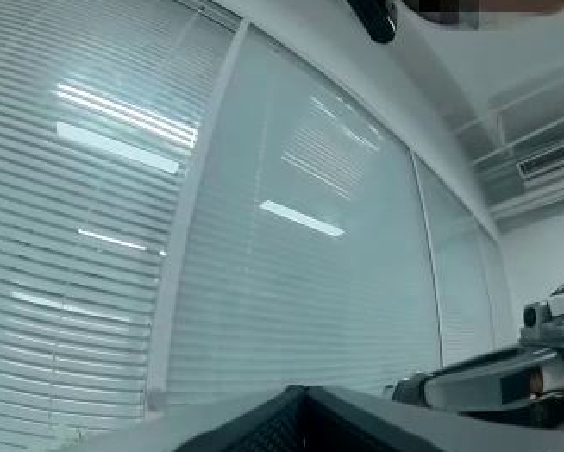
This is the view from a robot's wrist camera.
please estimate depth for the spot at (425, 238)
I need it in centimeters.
It's about 116.7 centimeters away.
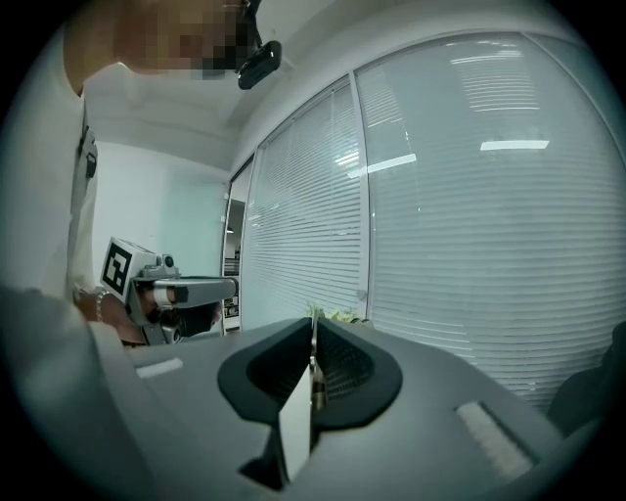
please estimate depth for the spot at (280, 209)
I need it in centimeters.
It's about 90.1 centimeters away.
